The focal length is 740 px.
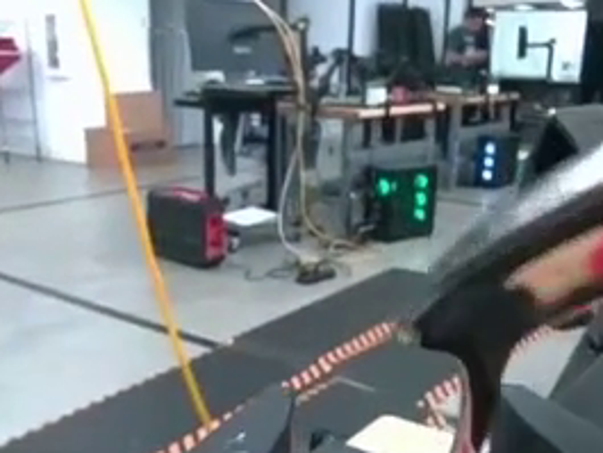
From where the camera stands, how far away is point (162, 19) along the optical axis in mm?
6567

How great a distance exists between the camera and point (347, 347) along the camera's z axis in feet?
9.569

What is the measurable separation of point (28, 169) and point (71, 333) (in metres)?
3.840

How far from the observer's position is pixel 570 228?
7.6 centimetres

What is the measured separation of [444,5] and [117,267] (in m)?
3.122

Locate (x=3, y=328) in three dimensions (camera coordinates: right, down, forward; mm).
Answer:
(-1324, 460, 3286)

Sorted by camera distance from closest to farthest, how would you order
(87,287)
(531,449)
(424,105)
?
(531,449) < (87,287) < (424,105)

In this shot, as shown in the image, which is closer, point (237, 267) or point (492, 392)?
point (492, 392)

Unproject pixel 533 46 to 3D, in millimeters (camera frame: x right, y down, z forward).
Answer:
(1645, -1259, 5309)

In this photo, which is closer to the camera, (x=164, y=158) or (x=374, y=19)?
(x=374, y=19)

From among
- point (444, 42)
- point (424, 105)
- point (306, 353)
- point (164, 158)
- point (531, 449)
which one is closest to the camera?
point (531, 449)

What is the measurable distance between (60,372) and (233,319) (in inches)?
30.16

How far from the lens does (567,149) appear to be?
0.176m

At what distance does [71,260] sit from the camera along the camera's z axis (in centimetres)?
431.2

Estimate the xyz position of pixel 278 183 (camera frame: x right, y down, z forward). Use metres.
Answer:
(-0.137, -0.258, 4.652)

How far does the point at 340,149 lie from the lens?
4686 millimetres

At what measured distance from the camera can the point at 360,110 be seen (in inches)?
181.28

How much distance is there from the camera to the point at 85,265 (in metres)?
4.212

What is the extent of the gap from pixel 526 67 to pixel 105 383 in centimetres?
389.1

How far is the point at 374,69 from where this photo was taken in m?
5.161

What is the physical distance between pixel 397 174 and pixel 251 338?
1871mm

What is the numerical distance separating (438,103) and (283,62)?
3.537ft
